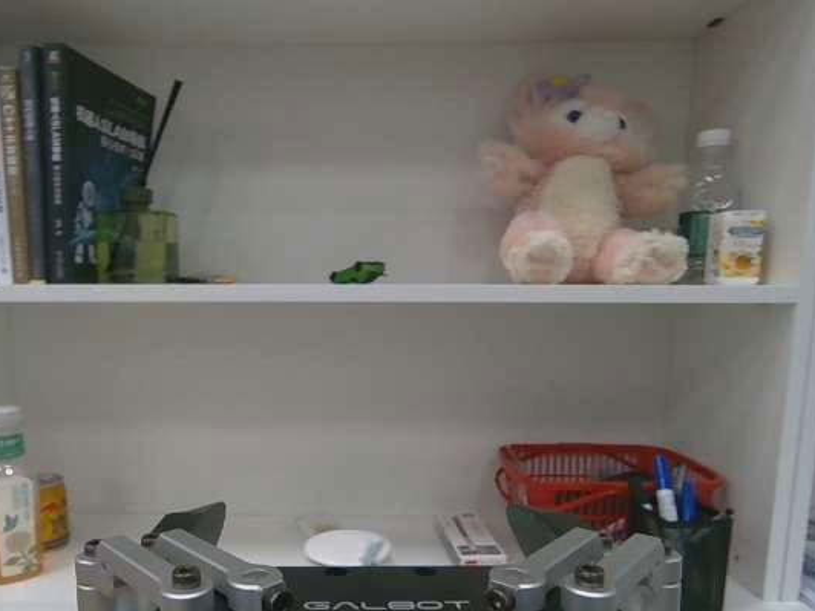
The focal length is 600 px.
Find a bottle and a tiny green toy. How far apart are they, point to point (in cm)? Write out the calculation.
Bottle: at (8, 490), depth: about 68.9 cm
Tiny green toy: at (366, 271), depth: about 75.1 cm
Difference across the image: about 49.1 cm
Depth difference = 75.1 - 68.9 = 6.2 cm
Straight-line distance = sqrt(difference across the image^2 + depth difference^2) = sqrt(49.1^2 + 6.2^2) = 49.5 cm
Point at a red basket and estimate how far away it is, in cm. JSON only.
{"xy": [570, 489], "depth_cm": 71.4}
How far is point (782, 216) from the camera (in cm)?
64.4
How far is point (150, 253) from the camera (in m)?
0.742
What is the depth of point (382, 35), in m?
0.784
